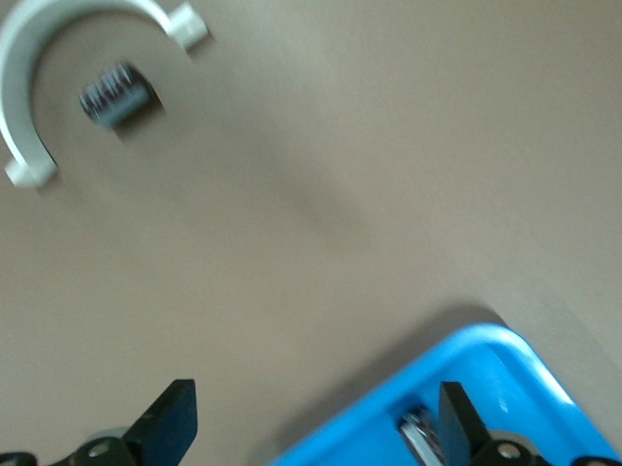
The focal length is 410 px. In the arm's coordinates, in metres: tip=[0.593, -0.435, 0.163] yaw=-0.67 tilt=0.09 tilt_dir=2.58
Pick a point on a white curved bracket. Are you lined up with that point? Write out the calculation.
White curved bracket: pixel (45, 9)
Where the gripper would land: (350, 303)
Error right in the image ≈ -0.229 m
Error up in the image ≈ 0.234 m
Image right, in the arm's axes = (cos(yaw), sin(yaw)) = (cos(-0.67), sin(-0.67)) = (0.784, -0.621)
Image up, in the arm's axes = (-sin(yaw), cos(yaw)) = (0.621, 0.784)
Move = error right · image right + error up · image up = -0.229 · (0.784, -0.621) + 0.234 · (0.621, 0.784) = (-0.034, 0.326) m
New position = tip + move = (0.593, -0.435) + (-0.034, 0.326) = (0.559, -0.109) m
Distance to move = √((-0.034)² + 0.326²) = 0.328 m
Lined up (within 0.02 m)? 0.328 ≥ 0.02, so no
